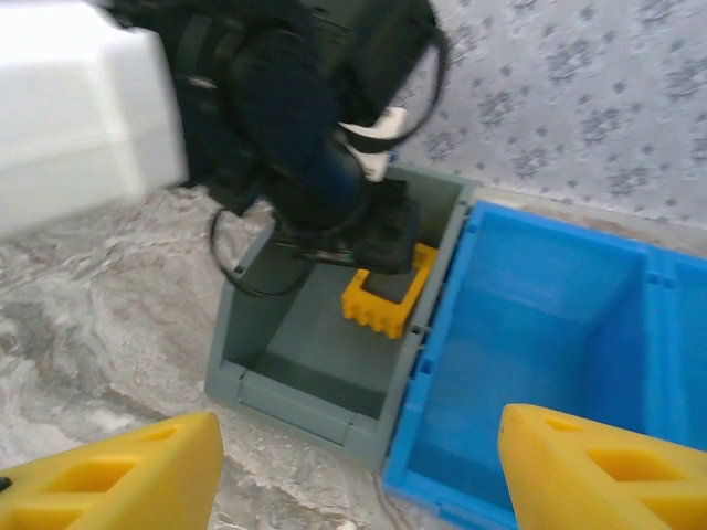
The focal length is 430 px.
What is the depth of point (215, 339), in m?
0.33
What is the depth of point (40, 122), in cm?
10.3
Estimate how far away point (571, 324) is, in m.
0.42
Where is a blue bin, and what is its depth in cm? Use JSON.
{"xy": [548, 317], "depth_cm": 42.9}
